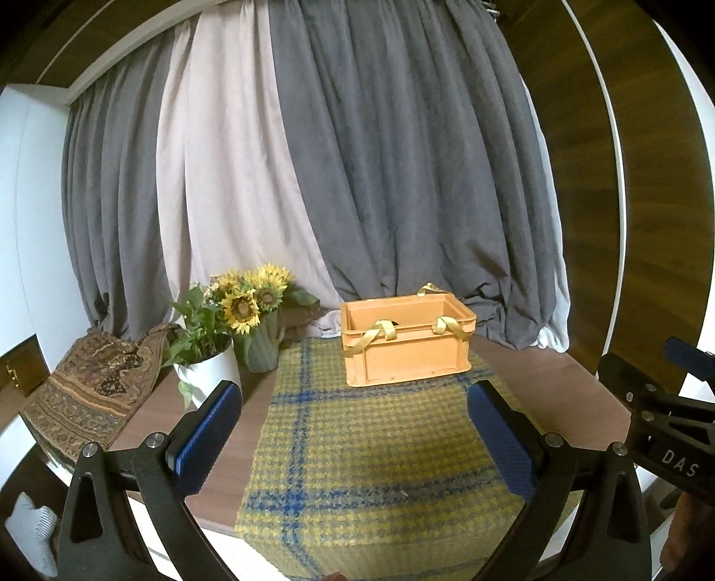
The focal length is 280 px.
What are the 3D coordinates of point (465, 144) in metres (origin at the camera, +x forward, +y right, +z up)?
(0.563, 0.278, 0.398)

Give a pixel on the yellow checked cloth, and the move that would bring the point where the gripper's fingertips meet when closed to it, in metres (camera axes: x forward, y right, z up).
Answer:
(380, 455), offset (0.264, 0.043, -0.210)

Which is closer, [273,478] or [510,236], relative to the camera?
[273,478]

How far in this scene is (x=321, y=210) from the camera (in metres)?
0.71

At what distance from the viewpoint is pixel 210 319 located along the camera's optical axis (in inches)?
17.95

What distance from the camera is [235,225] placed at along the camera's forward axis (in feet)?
2.29

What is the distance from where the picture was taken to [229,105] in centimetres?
58.7

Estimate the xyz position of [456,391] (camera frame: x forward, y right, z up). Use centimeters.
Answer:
(53.3, 21.6, -18.5)

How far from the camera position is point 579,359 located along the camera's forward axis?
53.2 cm

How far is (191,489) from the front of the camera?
5.7cm

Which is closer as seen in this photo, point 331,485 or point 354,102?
point 331,485

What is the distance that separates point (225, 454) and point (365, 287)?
56.0cm

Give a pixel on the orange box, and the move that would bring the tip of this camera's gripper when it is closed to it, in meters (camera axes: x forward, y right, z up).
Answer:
(404, 344), offset (0.430, 0.105, -0.049)

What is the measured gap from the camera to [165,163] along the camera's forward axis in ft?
2.00

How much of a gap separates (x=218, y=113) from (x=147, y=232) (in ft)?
1.44

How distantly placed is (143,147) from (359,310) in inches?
35.31

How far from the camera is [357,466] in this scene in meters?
0.38

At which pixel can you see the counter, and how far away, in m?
(549,380), 0.502 m

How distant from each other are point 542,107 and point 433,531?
97.2cm

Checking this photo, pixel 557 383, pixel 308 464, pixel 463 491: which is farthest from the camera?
pixel 557 383
